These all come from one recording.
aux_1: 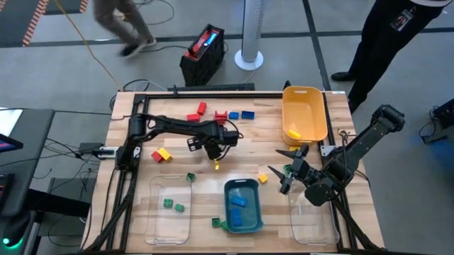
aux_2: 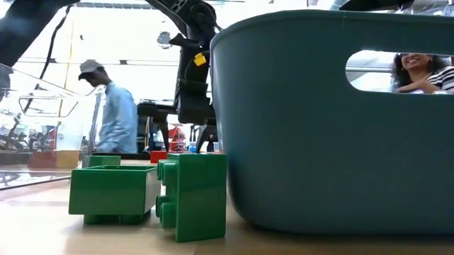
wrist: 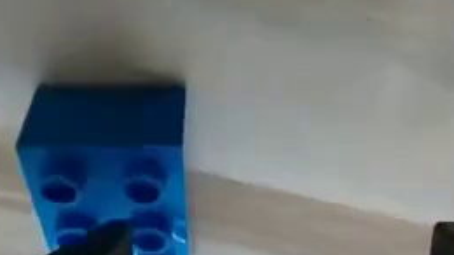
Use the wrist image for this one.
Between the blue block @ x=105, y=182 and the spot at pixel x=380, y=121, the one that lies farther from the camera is the spot at pixel x=380, y=121.
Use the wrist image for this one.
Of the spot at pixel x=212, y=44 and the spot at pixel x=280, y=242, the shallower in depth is the spot at pixel x=212, y=44.
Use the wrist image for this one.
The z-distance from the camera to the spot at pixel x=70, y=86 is 0.12 m.
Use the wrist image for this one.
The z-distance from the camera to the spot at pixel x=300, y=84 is 0.12 m.
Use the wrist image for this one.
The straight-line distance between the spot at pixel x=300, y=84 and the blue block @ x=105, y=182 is 0.05 m.
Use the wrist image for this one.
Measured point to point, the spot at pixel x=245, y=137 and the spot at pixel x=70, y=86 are 0.04 m apart.
